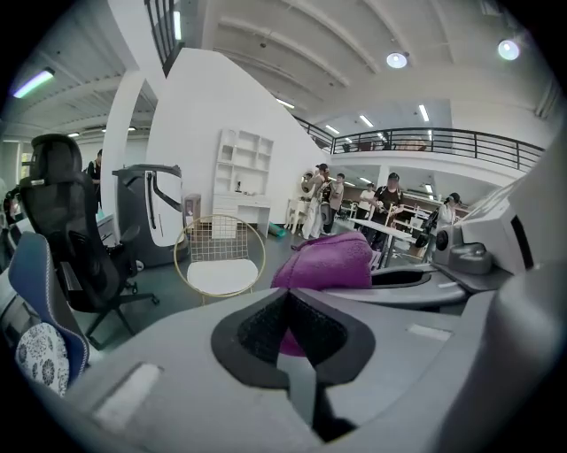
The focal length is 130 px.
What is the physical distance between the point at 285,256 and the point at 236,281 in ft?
4.544

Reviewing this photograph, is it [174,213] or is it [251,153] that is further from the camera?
[251,153]

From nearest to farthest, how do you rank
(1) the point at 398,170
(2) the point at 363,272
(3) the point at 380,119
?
(2) the point at 363,272 → (1) the point at 398,170 → (3) the point at 380,119

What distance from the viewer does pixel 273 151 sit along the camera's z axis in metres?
2.548

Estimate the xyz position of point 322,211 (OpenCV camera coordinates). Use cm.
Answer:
(77.8, -24.4, 273.2)

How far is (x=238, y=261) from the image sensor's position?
842 millimetres

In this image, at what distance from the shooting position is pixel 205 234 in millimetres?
2090

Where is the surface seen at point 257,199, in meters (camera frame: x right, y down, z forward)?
(-0.463, -0.391, 2.205)

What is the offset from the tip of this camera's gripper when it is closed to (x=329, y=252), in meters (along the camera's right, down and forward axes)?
(0.033, -0.026, 0.009)

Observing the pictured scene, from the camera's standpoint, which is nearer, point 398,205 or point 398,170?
point 398,205

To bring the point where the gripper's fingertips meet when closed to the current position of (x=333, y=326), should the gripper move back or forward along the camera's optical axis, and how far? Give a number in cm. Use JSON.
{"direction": "back", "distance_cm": 5.1}

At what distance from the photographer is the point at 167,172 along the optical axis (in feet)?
3.269

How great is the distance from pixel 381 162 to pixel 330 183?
248.7cm

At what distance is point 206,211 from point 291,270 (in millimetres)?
2647

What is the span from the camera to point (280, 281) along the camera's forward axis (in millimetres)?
118

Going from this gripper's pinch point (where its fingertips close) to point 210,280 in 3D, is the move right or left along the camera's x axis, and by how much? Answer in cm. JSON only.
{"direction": "left", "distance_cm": 40.0}

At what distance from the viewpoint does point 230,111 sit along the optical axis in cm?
190.1

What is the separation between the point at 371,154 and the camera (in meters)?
3.645

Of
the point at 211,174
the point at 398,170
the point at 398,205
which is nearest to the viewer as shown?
the point at 398,205

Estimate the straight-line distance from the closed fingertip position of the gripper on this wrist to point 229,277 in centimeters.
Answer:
71.2

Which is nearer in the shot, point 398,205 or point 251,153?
point 398,205

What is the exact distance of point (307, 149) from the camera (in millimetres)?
2972

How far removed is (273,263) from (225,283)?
118.4 cm

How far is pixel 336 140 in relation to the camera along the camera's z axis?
4986 mm

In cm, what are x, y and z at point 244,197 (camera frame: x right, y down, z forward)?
(-65.7, -40.3, 208.2)

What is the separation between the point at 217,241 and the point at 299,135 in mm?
2789

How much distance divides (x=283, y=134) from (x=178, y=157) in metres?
2.063
